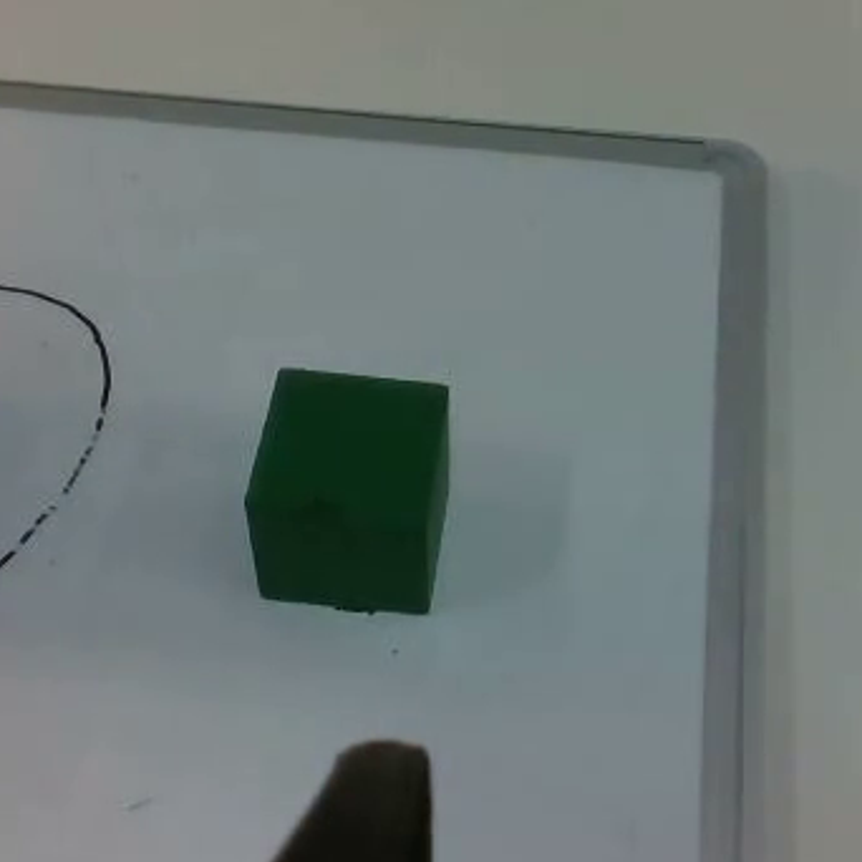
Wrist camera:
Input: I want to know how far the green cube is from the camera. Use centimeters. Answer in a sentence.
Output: I'd say 41.8 centimetres.
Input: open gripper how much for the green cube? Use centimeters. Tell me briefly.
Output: About 5.3 centimetres.
